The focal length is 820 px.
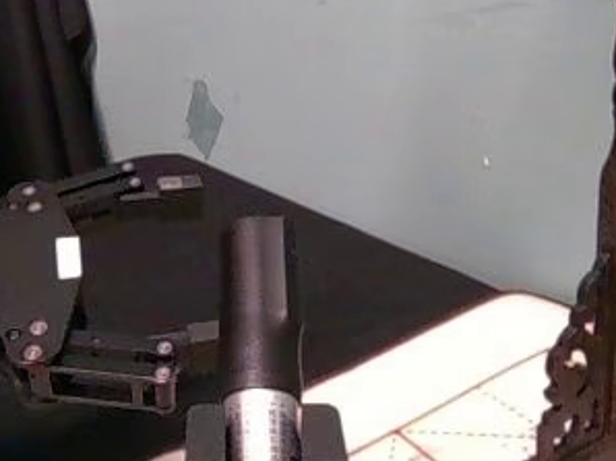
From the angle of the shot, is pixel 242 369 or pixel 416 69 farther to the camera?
pixel 416 69

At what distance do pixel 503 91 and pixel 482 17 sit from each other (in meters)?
0.044

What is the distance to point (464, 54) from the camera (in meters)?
0.476

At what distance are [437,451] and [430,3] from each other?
0.836ft

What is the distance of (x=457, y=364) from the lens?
44.0cm

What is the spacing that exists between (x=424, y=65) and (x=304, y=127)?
141mm

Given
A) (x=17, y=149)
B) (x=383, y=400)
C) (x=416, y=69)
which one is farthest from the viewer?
(x=17, y=149)

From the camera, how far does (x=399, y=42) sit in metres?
0.510

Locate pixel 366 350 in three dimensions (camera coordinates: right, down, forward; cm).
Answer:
(3.1, 6.5, 45.5)

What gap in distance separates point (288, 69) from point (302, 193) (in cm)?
10.0

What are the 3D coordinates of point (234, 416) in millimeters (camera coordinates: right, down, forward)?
(-15, 36, 160)

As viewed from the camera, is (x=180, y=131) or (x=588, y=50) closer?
(x=588, y=50)

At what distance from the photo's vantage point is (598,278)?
0.318 m

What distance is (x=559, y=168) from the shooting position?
463mm

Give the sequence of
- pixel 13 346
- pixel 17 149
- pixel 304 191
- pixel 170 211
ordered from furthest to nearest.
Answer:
pixel 17 149 → pixel 304 191 → pixel 170 211 → pixel 13 346

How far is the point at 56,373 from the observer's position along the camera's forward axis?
0.844 feet

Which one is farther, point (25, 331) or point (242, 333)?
point (25, 331)

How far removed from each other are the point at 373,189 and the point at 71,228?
32.3 centimetres

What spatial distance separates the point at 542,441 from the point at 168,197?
0.177 m

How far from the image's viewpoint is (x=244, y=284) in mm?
174

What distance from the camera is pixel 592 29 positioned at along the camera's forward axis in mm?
420

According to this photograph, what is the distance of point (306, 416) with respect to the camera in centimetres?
16.1

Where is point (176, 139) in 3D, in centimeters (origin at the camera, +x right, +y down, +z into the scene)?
(-12.9, -9.0, 78.7)
